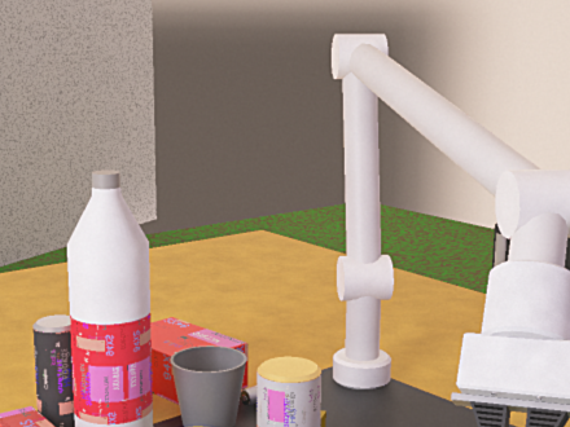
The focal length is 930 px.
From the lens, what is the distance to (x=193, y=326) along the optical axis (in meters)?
1.264

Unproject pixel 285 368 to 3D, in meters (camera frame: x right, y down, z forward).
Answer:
(0.001, 0.159, 0.950)

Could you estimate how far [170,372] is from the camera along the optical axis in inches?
45.54

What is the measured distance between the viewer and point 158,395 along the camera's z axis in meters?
1.181

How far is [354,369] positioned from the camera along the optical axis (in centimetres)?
120.5

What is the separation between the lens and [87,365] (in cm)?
99.2

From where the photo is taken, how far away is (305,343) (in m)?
1.385

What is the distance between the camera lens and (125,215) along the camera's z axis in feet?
3.231

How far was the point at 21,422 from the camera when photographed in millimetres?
1005

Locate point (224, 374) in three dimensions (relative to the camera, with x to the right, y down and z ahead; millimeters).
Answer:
(-69, 184, 1052)

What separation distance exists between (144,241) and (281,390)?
0.221 m

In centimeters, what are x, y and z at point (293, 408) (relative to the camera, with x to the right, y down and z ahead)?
(0.8, 19.6, 92.8)

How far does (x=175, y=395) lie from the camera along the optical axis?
1.156 metres
